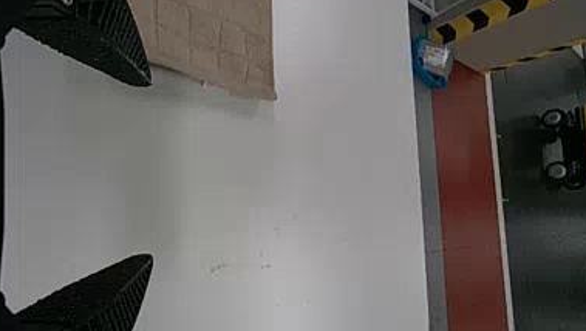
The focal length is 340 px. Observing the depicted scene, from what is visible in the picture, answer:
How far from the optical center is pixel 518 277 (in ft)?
8.649

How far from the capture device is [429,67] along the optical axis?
80.40 inches

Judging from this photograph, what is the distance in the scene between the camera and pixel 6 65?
214mm

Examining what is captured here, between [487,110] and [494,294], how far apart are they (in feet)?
4.651

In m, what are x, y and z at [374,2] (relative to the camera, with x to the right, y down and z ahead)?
(0.117, -0.234, 0.484)

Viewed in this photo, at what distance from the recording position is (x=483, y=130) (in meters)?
2.641

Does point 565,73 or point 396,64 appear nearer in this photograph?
point 396,64

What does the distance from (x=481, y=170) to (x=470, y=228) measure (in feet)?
1.590

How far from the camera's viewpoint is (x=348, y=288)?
384mm

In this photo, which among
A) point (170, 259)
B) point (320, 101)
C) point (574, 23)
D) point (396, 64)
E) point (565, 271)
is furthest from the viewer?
point (565, 271)

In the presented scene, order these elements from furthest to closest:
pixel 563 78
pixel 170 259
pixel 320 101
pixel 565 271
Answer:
1. pixel 563 78
2. pixel 565 271
3. pixel 320 101
4. pixel 170 259

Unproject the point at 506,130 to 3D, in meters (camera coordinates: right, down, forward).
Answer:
(1.836, -0.300, 2.922)

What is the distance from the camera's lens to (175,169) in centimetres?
27.7

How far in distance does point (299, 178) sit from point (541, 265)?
11.452 ft

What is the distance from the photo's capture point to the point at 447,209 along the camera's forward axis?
2147mm

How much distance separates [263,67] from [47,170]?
0.661ft

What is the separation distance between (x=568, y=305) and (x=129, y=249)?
4195 mm

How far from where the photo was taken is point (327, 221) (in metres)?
0.376

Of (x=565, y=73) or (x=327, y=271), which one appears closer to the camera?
(x=327, y=271)

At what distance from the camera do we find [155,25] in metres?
0.268

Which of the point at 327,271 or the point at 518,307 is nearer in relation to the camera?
the point at 327,271

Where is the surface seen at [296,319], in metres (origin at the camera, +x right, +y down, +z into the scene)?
(0.003, 0.154, 0.334)

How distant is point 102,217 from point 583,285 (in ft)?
15.541
